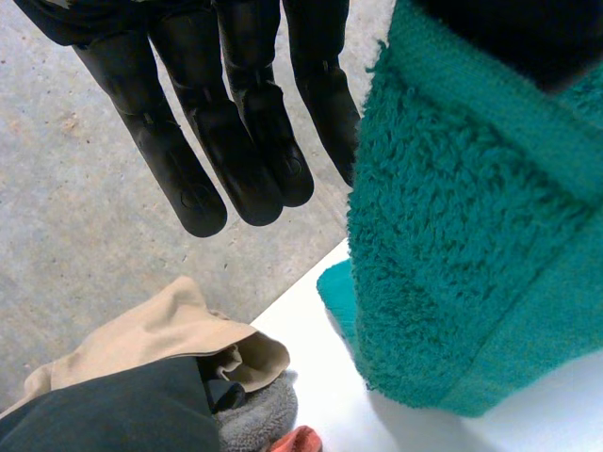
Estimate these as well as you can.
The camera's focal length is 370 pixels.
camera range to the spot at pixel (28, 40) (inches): 20.6
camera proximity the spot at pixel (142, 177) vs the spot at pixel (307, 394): spot at pixel (307, 394)
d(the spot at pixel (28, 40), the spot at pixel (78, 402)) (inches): 21.7
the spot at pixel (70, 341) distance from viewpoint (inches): 21.1
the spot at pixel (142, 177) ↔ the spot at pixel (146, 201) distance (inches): 1.4
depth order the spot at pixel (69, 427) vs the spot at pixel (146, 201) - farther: spot at pixel (146, 201)
